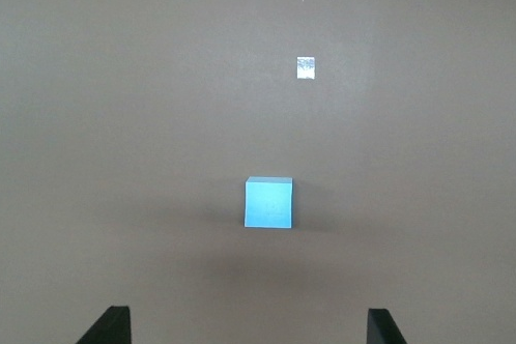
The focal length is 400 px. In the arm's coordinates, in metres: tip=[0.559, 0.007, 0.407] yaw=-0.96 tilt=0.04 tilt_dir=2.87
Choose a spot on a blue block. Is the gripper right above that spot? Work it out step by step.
Blue block: at (268, 195)
Where the gripper would land: (276, 178)
Error right in the picture ≈ -0.010 m
Error up in the picture ≈ -0.020 m
Picture right, in the arm's axes = (cos(yaw), sin(yaw)) = (cos(-0.96), sin(-0.96)) = (0.574, -0.819)
Picture up, in the arm's axes = (-sin(yaw), cos(yaw)) = (0.819, 0.574)
Move = error right × picture right + error up × picture up = -0.010 × (0.574, -0.819) + (-0.020) × (0.819, 0.574) = (-0.022, -0.003) m
New position = tip + move = (0.559, 0.007) + (-0.022, -0.003) = (0.537, 0.004) m
Length of the move = √((-0.022)² + (-0.003)²) = 0.022 m
Lined up (within 0.02 m)? 0.022 ≥ 0.02, so no
